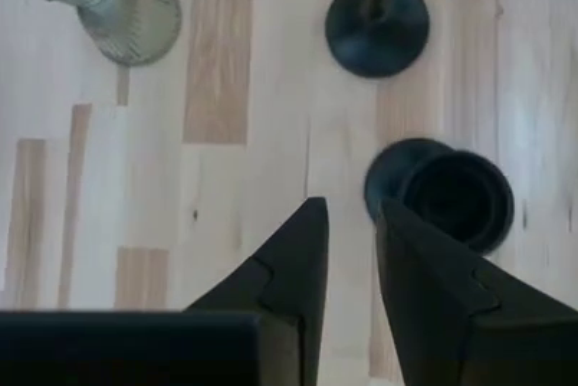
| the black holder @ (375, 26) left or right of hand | Right. |
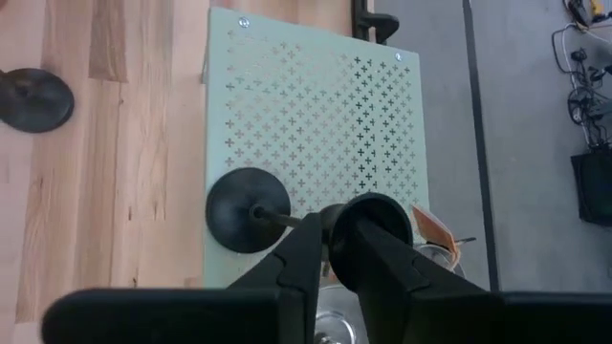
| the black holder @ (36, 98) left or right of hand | Left. |
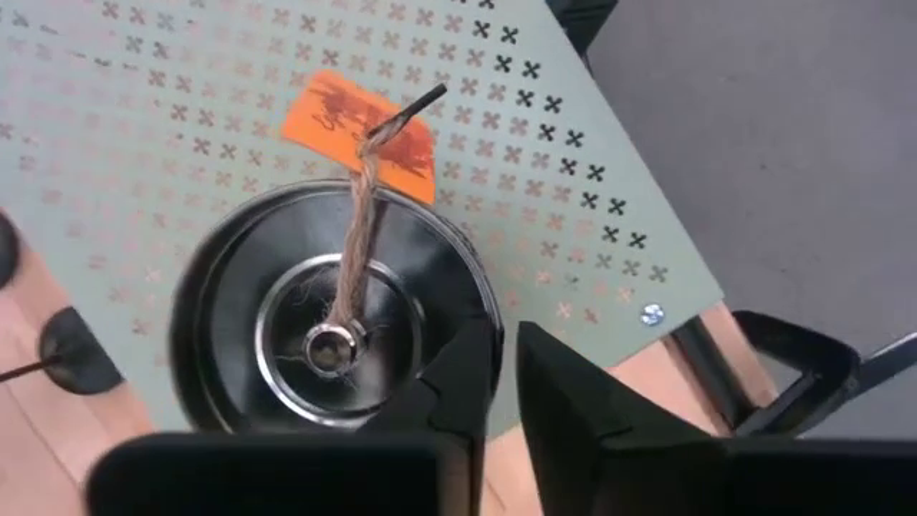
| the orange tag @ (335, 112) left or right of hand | Left. |
